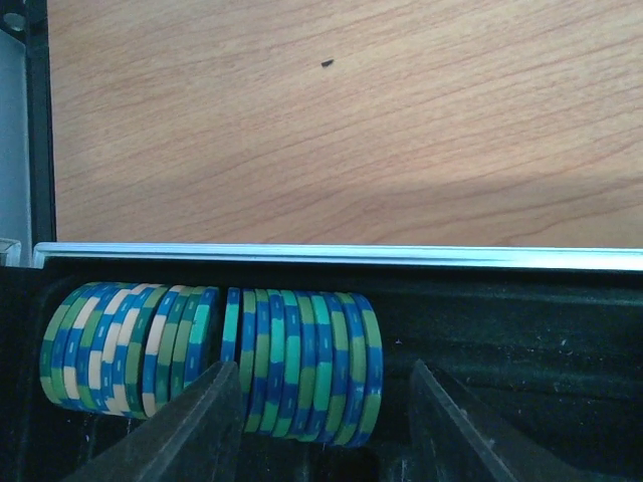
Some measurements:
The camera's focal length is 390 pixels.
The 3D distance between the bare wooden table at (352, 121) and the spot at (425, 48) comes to 3.6 cm.
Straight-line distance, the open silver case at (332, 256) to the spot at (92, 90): 14.5 cm.
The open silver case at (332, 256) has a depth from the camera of 10.2 cm.
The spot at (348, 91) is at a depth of 14.3 cm.
